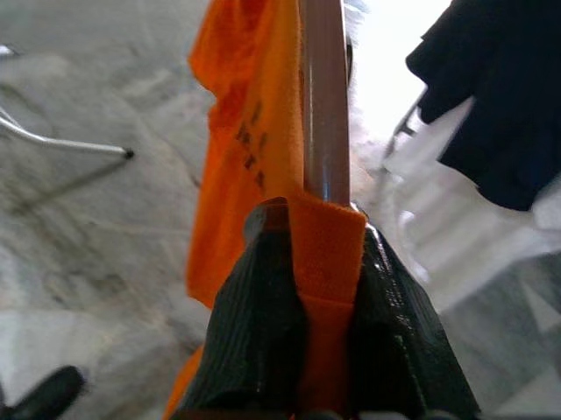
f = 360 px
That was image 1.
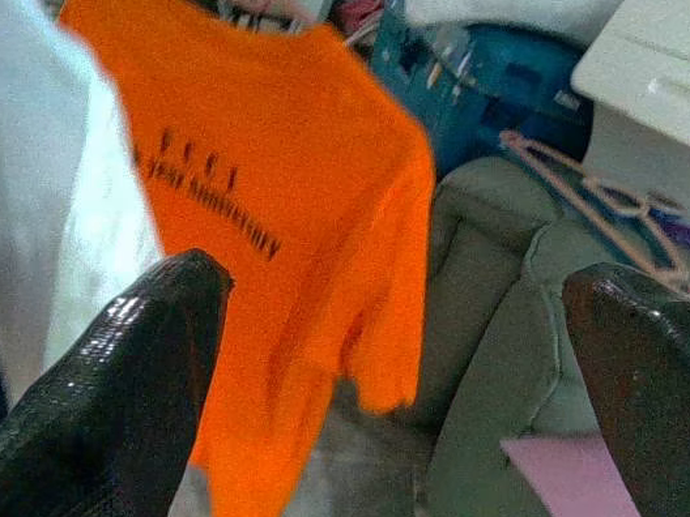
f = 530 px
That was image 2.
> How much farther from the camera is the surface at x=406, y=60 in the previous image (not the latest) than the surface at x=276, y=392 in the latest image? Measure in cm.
30.9 cm
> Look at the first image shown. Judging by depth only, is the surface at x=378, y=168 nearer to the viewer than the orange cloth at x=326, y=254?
no
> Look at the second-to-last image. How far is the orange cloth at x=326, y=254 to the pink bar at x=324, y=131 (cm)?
2.5 cm
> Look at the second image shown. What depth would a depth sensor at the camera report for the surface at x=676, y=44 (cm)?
68.5 cm
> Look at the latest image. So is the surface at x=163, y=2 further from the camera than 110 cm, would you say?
no
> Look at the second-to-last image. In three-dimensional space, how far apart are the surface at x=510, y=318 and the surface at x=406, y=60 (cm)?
69.0 cm
